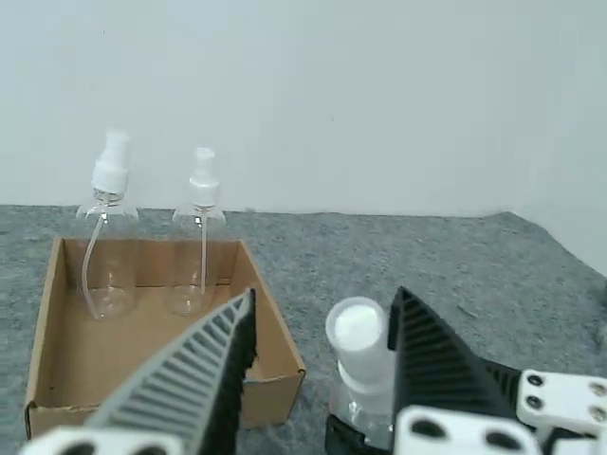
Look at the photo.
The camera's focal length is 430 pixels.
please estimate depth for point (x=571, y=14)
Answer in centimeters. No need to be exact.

I'd say 53 cm.

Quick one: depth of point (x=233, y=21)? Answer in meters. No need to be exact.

The depth is 0.45 m.

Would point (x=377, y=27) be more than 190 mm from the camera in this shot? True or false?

true

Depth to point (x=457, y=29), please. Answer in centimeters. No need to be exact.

About 50 cm.

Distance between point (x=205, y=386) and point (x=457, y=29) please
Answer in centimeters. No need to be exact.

Just about 53 cm.

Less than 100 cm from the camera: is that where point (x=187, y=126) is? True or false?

true

